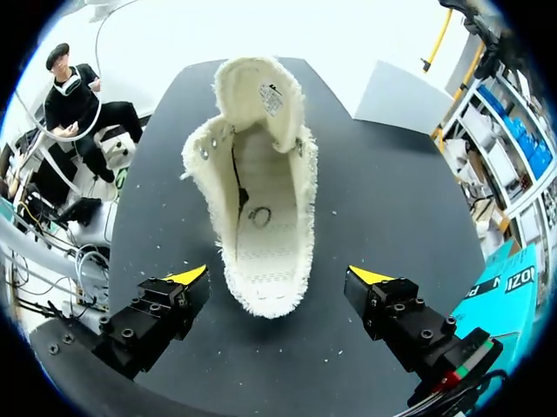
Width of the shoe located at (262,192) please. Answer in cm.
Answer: 8.4 cm.
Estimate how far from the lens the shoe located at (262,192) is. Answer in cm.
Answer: 20.5 cm.
